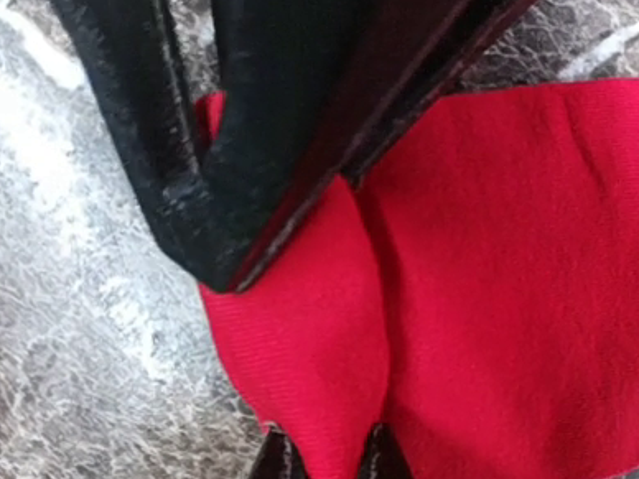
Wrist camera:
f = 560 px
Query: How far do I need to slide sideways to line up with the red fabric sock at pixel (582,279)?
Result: 1.9 inches to the right
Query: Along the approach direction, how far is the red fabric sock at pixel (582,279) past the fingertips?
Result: 1.1 inches
